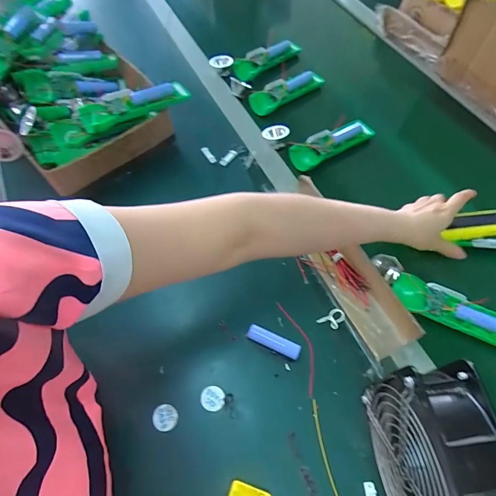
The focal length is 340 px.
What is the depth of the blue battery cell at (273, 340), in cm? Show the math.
Edge pixels: (248, 329), (299, 354)
Actual span ≈ 7.1 cm
Apparent span = √((299 − 248)² + (354 − 329)²) = 57 px
Depth = focal length × actual span / apparent span = 340 × 7.1 / 57 = 42.4 cm
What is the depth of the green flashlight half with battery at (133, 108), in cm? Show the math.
Edge pixels: (81, 124), (180, 84)
Actual span ≈ 16.7 cm
Apparent span = √((180 − 81)² + (124 − 84)²) = 107 px
Depth = focal length × actual span / apparent span = 340 × 16.7 / 107 = 53.1 cm
